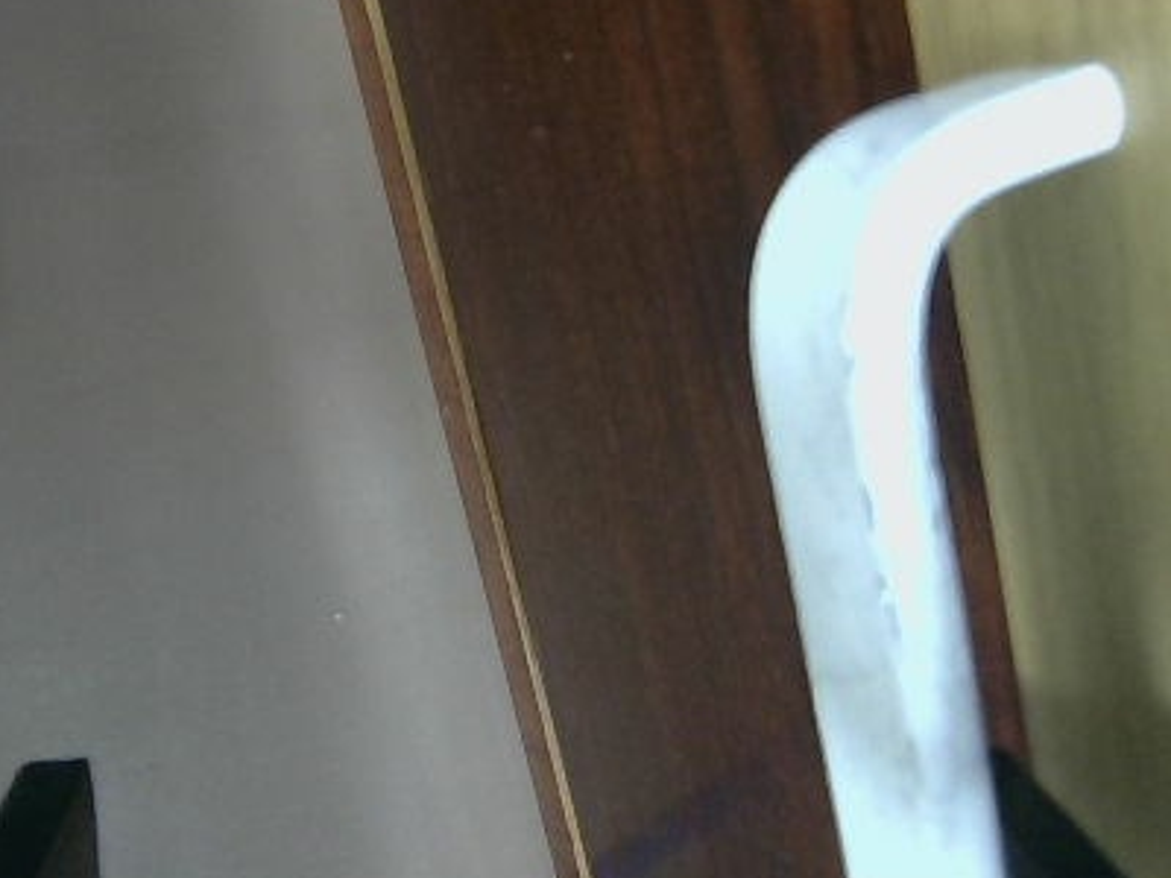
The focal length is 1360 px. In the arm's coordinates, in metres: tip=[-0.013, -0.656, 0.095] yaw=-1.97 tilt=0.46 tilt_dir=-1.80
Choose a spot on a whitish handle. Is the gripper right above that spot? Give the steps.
Whitish handle: at (882, 551)
Going straight down, the gripper lands at: (235, 595)
Gap right in the picture ≈ 0.003 m
Gap up in the picture ≈ 0.038 m
Picture right, in the arm's axes = (cos(yaw), sin(yaw)) = (cos(-1.97), sin(-1.97)) = (-0.389, -0.921)
Picture up, in the arm's axes = (-sin(yaw), cos(yaw)) = (0.921, -0.389)
Move = gap right × picture right + gap up × picture up = 0.003 × (-0.389, -0.921) + 0.038 × (0.921, -0.389) = (0.034, -0.018) m
Target = tip + move = (-0.013, -0.656) + (0.034, -0.018) = (0.021, -0.674) m
Length of the move = √(0.034² + (-0.018)²) = 0.038 m
Lined up (within 0.02 m)? 0.038 ≥ 0.02, so no
